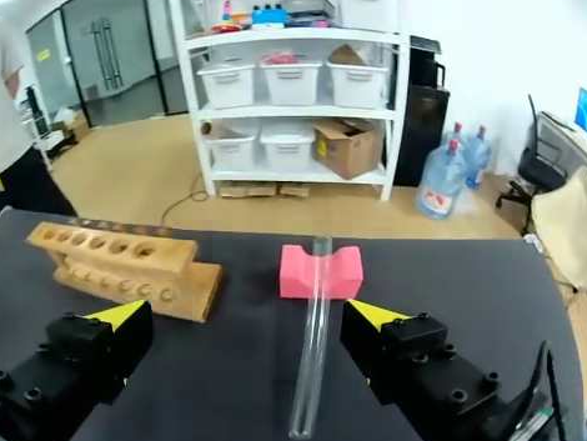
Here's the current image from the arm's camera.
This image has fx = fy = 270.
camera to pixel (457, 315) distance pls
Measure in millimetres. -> 243 millimetres
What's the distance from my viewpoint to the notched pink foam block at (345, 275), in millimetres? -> 248 millimetres
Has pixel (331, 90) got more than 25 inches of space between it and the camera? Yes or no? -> Yes
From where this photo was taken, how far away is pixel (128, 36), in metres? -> 2.302 metres
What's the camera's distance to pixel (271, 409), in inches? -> 7.1 inches
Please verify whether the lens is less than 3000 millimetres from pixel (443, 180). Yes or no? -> Yes
